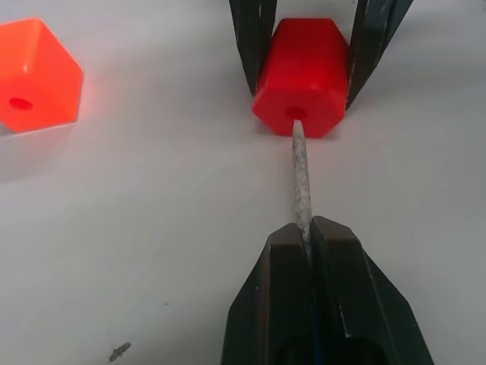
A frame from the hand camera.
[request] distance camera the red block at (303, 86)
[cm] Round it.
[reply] Approx. 10 centimeters
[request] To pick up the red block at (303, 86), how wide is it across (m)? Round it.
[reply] Approx. 0.03 meters
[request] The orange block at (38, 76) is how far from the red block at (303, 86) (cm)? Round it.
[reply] Approx. 10 centimeters
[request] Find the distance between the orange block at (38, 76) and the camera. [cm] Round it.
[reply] Approx. 12 centimeters
